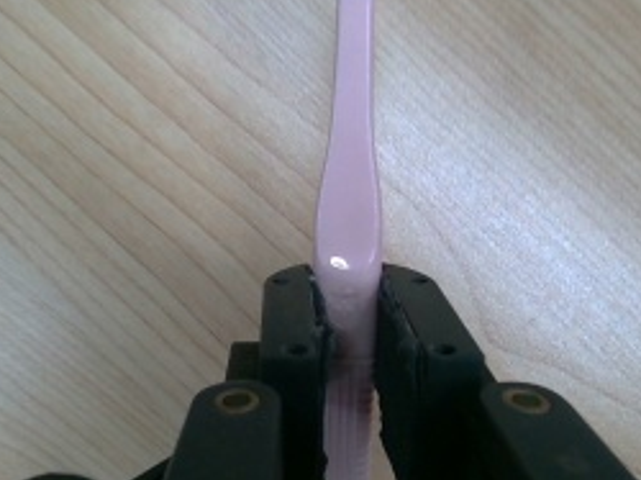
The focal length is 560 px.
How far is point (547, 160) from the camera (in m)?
0.14
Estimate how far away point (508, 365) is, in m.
0.15
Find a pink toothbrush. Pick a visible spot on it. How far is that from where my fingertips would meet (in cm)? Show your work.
Where the fingertips would meet: at (340, 311), depth ≈ 11.2 cm
Pink toothbrush: at (349, 214), depth ≈ 9.9 cm
Forward = object depth - fingertip depth = 9.9 - 11.2 = -1.3 cm
Right of the fingertips ≈ 0.1 cm
Down from the fingertips ≈ -1.8 cm
Distance = sqrt(forward^2 + right^2 + down^2) = sqrt((-1.3)^2 + 0.1^2 + (-1.8)^2) = 2.2 cm
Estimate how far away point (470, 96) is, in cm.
14.5
